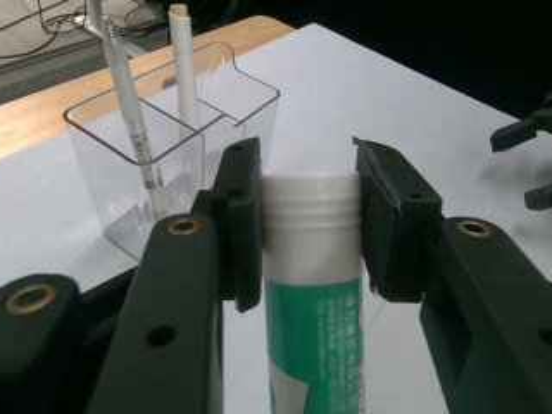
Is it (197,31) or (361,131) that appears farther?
(197,31)

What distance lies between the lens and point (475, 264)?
0.221 ft

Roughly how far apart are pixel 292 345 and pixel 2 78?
1.775 meters

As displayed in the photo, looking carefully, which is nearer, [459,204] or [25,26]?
[459,204]

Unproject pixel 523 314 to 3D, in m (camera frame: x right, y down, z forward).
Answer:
(0.038, 0.017, 0.057)

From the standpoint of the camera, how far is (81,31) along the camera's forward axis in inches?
69.36

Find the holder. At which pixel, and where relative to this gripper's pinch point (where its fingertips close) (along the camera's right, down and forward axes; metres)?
(125, 163), offset (-0.079, -0.017, 0.074)

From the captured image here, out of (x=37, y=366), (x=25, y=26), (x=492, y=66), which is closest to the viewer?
(x=37, y=366)

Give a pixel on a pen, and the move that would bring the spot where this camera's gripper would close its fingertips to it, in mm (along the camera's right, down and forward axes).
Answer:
(130, 104), offset (-89, -53, 105)

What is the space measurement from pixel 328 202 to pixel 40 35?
2.067 metres

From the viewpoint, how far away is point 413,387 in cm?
22.6

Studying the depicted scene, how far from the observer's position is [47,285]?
64 millimetres

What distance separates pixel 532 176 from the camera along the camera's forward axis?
15.38 inches

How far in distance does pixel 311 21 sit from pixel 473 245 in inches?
55.85

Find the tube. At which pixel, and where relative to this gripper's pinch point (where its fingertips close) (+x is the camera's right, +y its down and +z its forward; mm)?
[314, 285], offset (4, 26, -8)

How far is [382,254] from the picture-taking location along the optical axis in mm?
90

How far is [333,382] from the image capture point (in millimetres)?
101

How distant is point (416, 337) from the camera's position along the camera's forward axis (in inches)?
9.80

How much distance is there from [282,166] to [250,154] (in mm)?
238

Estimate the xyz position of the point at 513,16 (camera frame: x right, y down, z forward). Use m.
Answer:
(0.619, -0.497, 0.956)
